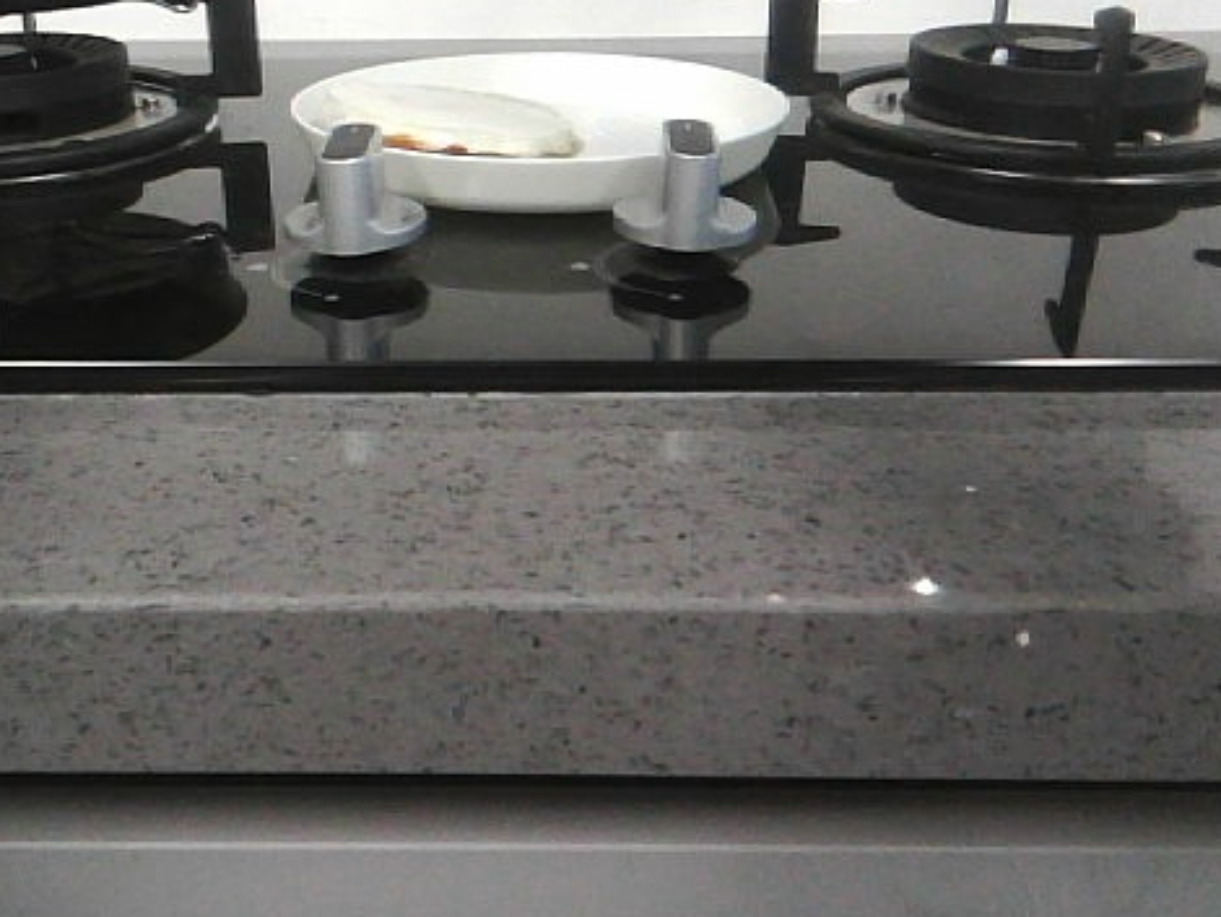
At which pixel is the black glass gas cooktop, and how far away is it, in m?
(510, 284), 0.411 m
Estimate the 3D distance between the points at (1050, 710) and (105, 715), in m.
0.177
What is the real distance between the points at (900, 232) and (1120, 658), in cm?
62.8
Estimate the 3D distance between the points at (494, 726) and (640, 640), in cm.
3.3
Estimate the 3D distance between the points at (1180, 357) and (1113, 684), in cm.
70.6
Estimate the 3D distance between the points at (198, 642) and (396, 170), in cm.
21.2
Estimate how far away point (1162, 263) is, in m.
0.827
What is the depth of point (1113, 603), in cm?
23.1
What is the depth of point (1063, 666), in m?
0.234
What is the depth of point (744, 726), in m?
0.240
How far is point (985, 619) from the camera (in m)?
0.231
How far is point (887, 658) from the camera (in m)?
0.234
